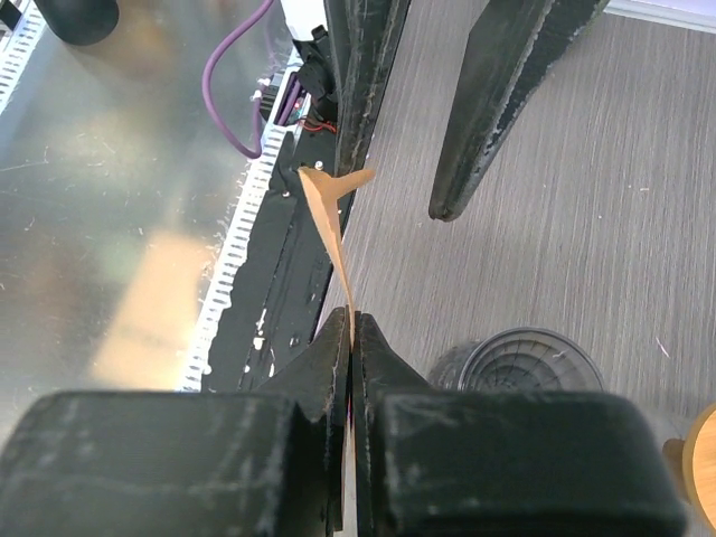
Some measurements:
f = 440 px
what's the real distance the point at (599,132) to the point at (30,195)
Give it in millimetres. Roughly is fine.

702

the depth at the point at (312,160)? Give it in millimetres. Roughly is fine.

528

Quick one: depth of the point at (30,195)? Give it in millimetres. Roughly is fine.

529

